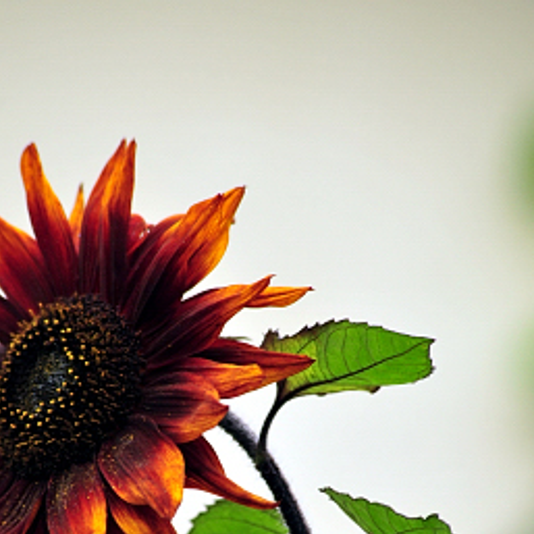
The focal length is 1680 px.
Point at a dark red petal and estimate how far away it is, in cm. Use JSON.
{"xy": [109, 227], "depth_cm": 45.6}
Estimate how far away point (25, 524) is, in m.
0.439
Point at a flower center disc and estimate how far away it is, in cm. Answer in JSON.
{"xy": [65, 385], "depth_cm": 45.0}
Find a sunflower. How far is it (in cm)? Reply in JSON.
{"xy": [79, 399], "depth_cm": 45.1}
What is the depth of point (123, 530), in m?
0.426
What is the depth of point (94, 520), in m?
0.422
